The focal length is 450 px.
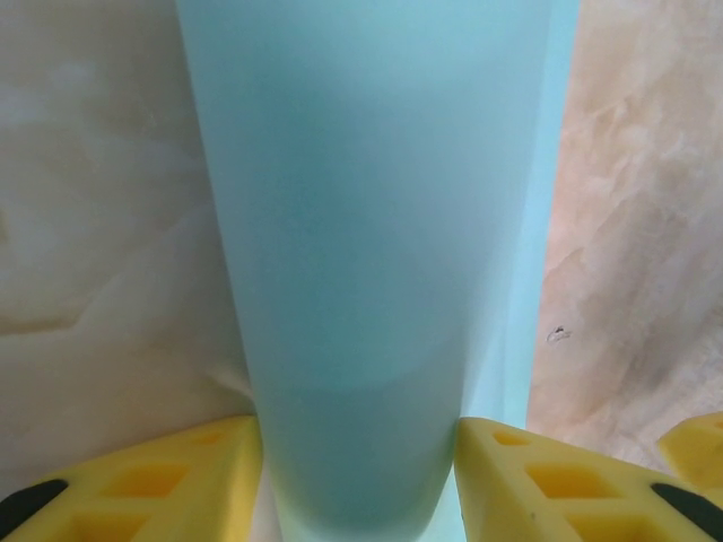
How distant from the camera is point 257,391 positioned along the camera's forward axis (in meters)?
0.09

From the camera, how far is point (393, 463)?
0.09 m

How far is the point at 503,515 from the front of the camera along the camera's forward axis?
0.218 feet

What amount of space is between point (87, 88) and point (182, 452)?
0.06 m

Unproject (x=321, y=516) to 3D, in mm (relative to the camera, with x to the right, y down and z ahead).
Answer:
(-7, 55, 100)

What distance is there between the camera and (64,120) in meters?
0.06

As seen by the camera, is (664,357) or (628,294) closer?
(628,294)

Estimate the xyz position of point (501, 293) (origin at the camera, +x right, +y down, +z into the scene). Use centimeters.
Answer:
(3.9, 0.5, 11.9)

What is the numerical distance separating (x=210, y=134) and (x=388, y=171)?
0.03 meters

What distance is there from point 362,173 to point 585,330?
0.392 feet

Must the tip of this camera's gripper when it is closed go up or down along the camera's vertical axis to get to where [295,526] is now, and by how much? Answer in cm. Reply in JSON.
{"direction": "down", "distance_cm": 2.4}

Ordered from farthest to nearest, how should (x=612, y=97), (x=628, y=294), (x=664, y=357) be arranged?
(x=664, y=357) → (x=628, y=294) → (x=612, y=97)

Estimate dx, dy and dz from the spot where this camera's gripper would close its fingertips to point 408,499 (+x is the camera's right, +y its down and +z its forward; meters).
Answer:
(0.011, 0.016, 0.005)

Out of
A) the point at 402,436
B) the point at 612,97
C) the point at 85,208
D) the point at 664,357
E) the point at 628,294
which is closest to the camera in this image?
the point at 85,208

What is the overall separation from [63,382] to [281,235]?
0.136 feet

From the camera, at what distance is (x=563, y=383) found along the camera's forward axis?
0.16m

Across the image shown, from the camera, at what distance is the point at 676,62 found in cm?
12.9

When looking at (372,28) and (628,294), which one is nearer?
(372,28)

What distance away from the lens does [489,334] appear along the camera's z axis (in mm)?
121

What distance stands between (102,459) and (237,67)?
0.07 meters

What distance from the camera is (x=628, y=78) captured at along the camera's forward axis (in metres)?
0.12

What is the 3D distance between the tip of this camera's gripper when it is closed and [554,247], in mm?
79

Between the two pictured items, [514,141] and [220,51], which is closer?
[220,51]

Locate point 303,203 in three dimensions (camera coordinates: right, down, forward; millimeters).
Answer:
(-9, -12, 76)

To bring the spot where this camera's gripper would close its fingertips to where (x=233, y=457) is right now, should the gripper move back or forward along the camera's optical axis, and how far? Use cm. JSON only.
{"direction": "back", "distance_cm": 1.8}

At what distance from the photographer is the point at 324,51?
0.07m

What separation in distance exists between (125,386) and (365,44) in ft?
0.23
